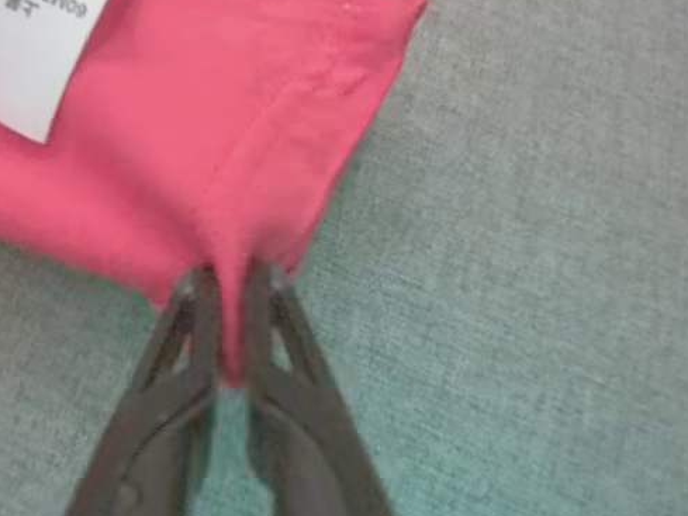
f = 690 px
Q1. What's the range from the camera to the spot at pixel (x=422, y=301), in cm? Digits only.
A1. 14.2

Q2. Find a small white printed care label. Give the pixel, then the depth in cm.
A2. (x=26, y=6), 11.5cm

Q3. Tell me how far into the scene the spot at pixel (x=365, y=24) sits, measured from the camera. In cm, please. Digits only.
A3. 13.8

